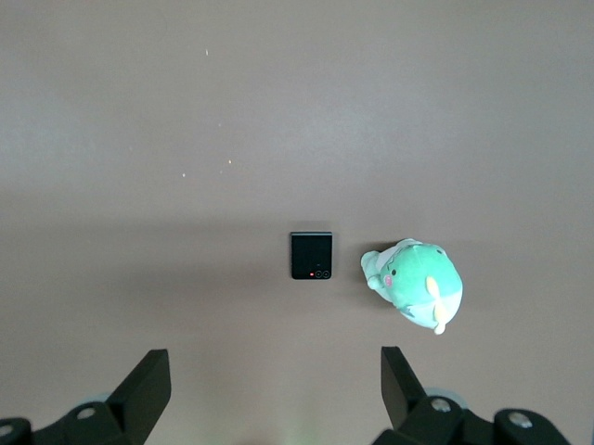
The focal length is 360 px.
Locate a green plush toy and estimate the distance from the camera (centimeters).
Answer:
(418, 283), 45.7 centimeters

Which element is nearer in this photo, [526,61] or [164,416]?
[526,61]

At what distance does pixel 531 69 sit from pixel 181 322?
2.438 ft

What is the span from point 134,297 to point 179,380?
0.588ft

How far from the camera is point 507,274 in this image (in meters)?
0.645

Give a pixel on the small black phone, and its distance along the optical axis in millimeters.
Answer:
[311,255], 623 millimeters

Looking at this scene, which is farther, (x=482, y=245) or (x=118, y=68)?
(x=482, y=245)

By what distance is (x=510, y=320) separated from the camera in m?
0.660

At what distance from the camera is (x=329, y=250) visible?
24.48 inches

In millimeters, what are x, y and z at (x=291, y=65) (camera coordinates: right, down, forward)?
(-12, -259, 584)

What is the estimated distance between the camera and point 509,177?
2.028 feet

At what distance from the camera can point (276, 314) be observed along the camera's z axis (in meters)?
0.651

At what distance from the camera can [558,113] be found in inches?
23.71

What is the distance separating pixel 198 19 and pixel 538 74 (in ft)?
1.858

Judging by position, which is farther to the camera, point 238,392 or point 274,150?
point 238,392

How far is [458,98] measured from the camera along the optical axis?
59.6cm

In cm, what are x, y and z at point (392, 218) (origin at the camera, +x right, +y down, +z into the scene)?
(16.2, -1.0, 62.6)

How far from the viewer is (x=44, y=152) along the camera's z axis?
599 millimetres

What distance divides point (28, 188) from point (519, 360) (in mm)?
937
